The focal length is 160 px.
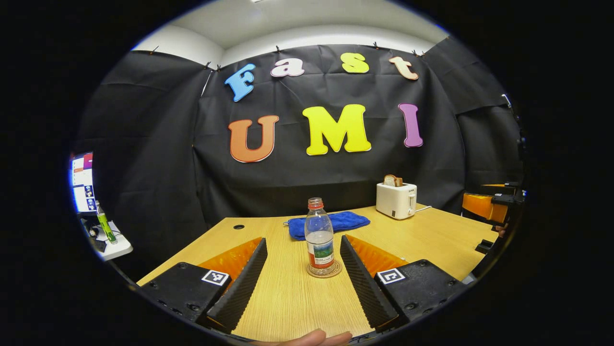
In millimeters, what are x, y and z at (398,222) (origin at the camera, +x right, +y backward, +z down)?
(358, -499, 205)

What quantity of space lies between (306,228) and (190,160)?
793 millimetres

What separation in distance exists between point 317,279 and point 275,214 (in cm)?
51.8

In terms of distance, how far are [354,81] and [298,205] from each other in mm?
828

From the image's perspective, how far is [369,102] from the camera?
68.2 cm

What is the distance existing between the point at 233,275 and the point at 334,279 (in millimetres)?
262

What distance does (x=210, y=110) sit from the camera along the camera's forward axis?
28.70 inches

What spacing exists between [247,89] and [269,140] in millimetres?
439

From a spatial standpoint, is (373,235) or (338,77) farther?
(338,77)

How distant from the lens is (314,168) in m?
0.697

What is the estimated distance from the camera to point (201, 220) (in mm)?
682

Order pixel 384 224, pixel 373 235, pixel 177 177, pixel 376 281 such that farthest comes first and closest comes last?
pixel 177 177
pixel 384 224
pixel 373 235
pixel 376 281

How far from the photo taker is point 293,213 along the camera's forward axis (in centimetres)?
73.3

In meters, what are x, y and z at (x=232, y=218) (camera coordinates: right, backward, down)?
(-0.371, -0.681, 0.242)

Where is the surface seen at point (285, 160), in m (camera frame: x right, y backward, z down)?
(-0.101, -0.705, -0.080)

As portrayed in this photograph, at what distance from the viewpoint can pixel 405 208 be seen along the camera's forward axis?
50.3cm

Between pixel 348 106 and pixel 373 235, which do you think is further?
pixel 348 106

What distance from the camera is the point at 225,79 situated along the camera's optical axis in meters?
0.754

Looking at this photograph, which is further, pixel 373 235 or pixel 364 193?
pixel 364 193

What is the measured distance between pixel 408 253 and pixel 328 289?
0.238m

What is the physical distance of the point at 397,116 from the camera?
0.659 m

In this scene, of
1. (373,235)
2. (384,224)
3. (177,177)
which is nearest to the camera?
(373,235)

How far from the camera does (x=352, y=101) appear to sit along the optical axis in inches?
27.01
